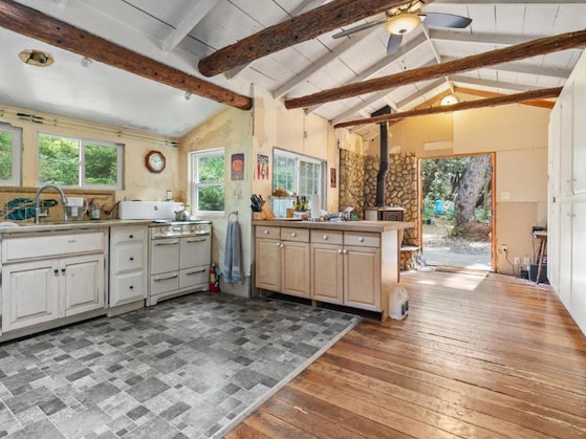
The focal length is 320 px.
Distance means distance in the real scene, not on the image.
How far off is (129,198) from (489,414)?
4.06 meters

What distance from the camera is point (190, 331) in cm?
283

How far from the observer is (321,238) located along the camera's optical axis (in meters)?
3.46

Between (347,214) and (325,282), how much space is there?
1742 mm

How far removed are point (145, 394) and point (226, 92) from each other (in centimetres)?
307

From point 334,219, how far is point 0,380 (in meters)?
3.69

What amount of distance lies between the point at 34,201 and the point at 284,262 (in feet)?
8.82

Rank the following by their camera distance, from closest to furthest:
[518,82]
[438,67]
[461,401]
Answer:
[461,401] < [438,67] < [518,82]

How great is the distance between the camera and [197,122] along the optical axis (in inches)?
169

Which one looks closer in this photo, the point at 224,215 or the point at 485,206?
the point at 224,215

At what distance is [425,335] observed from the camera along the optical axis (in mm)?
2831

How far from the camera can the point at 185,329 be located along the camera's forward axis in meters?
2.87

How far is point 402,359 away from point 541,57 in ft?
12.6

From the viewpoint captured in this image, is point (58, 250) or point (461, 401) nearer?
point (461, 401)

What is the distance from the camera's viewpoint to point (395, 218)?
237 inches

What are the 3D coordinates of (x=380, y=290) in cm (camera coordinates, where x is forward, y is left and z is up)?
(312, -83, -68)

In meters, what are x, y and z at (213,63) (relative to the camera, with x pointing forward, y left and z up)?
(3.17, 0.79, 1.55)

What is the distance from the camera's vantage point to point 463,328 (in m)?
3.02

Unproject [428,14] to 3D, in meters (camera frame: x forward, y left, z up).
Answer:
(2.66, -1.10, 1.68)

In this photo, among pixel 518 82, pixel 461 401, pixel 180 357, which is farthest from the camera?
pixel 518 82

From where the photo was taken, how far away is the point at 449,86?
6.01 meters

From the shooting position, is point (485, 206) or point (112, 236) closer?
point (112, 236)

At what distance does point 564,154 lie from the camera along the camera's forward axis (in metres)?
3.27
